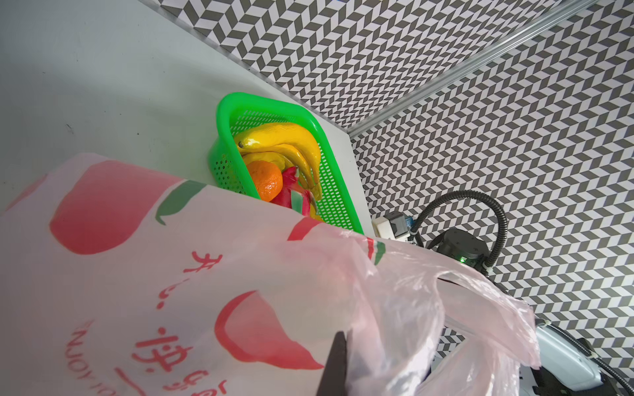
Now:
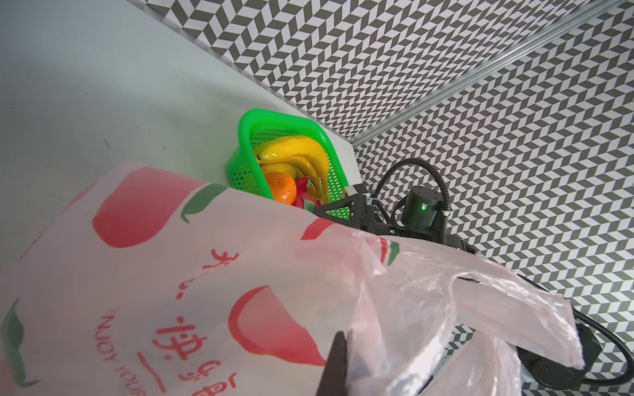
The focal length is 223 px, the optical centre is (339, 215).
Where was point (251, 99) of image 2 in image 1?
[237, 83]
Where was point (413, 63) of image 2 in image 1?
[411, 48]
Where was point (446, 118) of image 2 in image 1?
[446, 106]
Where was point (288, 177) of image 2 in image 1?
[273, 166]
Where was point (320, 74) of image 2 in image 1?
[313, 59]
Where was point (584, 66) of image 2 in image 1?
[592, 51]
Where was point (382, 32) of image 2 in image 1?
[378, 12]
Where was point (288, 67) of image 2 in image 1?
[278, 51]
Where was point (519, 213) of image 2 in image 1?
[519, 205]
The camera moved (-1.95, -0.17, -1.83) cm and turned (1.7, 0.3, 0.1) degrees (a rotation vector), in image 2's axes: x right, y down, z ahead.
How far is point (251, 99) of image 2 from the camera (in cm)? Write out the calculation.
Same point in image 1: (237, 83)
Lens distortion: small, but non-square pixels can throw off triangulation
Depth by eye ≈ 49.0 cm
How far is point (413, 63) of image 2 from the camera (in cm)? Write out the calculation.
Same point in image 1: (411, 48)
Lens distortion: small, but non-square pixels can throw off triangulation
Depth by eye ≈ 63.0 cm
